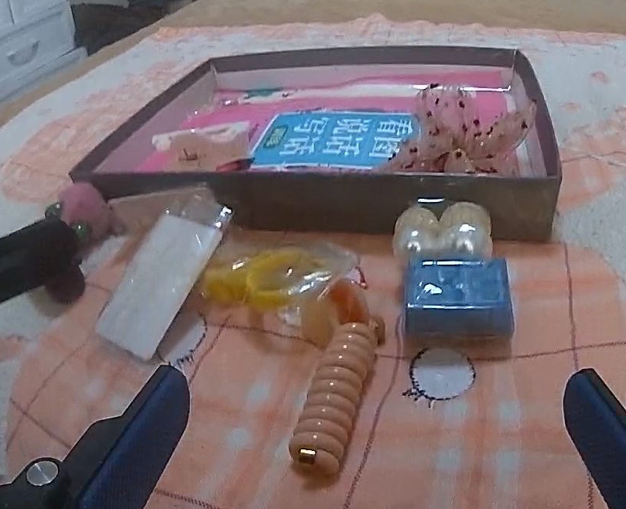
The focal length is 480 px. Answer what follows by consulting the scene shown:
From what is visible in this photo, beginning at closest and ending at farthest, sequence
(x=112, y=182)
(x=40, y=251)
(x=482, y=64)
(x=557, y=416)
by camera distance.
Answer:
(x=557, y=416) < (x=40, y=251) < (x=112, y=182) < (x=482, y=64)

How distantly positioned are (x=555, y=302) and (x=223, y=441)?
0.149 metres

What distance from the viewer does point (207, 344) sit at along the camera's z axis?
0.662ft

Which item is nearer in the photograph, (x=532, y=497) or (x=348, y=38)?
(x=532, y=497)

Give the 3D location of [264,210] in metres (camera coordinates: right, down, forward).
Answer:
(-0.027, -0.024, 0.262)

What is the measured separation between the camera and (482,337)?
18.3cm

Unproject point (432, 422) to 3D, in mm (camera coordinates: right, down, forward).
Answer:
(40, 59, 153)

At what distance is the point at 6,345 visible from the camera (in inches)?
8.60

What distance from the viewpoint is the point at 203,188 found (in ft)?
0.788

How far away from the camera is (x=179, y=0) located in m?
2.162

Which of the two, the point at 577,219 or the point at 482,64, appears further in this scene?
the point at 482,64

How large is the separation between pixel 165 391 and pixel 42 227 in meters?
0.173

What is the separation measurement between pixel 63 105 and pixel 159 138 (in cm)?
33.1

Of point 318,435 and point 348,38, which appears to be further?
point 348,38

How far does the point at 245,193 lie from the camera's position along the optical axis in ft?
0.843

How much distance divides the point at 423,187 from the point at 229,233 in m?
0.113

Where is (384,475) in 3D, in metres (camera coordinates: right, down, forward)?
(0.021, 0.071, 0.140)

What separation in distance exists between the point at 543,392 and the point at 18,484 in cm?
16.1

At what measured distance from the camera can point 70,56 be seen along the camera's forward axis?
4.924 ft

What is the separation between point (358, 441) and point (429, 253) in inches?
3.39

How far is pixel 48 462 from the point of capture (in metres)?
0.068

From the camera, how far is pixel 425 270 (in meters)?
0.188

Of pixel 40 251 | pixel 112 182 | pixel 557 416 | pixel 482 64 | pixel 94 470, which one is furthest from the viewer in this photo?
pixel 482 64
